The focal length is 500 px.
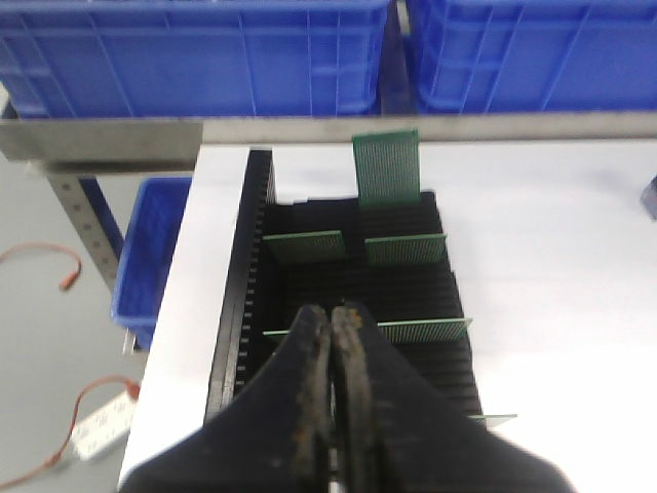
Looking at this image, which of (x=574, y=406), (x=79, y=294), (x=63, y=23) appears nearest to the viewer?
(x=574, y=406)

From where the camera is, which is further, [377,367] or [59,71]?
[59,71]

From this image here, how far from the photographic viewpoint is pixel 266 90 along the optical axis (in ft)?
1.824

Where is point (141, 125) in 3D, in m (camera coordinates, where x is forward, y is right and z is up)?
(0.579, -0.215, 0.112)

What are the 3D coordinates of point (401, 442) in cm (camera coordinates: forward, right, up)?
(6.4, 0.9, -2.8)

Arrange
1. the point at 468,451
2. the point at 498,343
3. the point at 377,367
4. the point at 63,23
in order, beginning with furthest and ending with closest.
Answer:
the point at 63,23 → the point at 498,343 → the point at 377,367 → the point at 468,451

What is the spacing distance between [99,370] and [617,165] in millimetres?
1149

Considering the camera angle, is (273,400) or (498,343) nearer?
(273,400)

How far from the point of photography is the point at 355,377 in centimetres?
9.2

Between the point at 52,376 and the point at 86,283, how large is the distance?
0.866 ft

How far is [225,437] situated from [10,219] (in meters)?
1.740

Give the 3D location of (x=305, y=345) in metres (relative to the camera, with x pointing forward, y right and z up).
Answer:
(0.102, -0.005, -0.025)

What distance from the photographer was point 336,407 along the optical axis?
113 mm

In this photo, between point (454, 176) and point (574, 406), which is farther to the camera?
point (454, 176)

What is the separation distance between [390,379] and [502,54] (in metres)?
0.508

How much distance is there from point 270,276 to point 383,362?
1.017 feet

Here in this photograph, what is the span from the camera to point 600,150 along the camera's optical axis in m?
0.593

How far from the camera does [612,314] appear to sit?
44.2cm

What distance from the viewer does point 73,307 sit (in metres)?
1.317

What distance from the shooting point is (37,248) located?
145.2 cm

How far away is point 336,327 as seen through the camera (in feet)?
0.381

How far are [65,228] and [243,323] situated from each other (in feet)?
4.521

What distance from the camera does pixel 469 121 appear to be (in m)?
0.585
